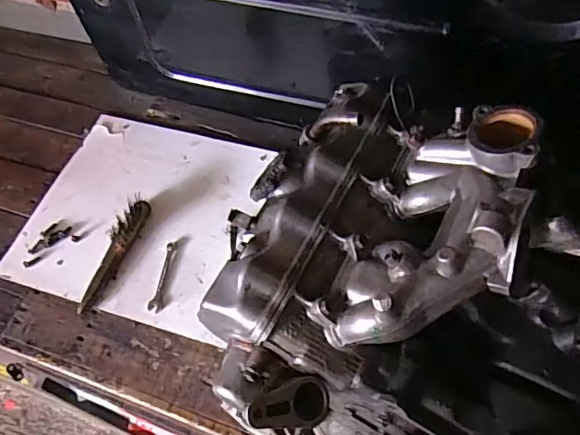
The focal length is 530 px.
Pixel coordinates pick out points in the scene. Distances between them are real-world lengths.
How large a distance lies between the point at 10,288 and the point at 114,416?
0.947 ft

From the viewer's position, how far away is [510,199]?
44.4 cm

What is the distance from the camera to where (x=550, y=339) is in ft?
1.660

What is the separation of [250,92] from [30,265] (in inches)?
19.08

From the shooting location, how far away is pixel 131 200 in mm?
857

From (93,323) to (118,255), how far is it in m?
0.110

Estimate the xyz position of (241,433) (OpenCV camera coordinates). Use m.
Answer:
(-0.064, 0.286, 0.693)

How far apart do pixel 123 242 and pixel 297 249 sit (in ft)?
1.439

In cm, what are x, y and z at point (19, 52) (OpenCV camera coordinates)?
(-59.8, -36.4, 115.3)

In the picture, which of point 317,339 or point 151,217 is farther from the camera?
point 151,217

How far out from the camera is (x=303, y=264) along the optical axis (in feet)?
1.583

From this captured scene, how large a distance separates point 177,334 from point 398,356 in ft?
1.312

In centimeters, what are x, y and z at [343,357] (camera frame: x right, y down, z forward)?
(4.7, 12.4, 46.5)

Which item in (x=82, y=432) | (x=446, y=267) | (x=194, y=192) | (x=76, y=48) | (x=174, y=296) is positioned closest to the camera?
(x=446, y=267)

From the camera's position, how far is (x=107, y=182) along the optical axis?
0.918 meters

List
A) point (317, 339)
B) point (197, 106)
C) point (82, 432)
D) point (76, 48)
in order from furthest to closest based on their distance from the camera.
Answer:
point (82, 432) → point (76, 48) → point (197, 106) → point (317, 339)

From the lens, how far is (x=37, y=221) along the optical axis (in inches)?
34.86

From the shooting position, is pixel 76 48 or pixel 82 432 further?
pixel 82 432

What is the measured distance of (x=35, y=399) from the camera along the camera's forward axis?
1380 mm

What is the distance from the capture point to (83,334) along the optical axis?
781 mm

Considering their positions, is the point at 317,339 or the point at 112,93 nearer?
the point at 317,339

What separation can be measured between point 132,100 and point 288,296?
700 millimetres

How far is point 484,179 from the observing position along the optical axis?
0.480 metres
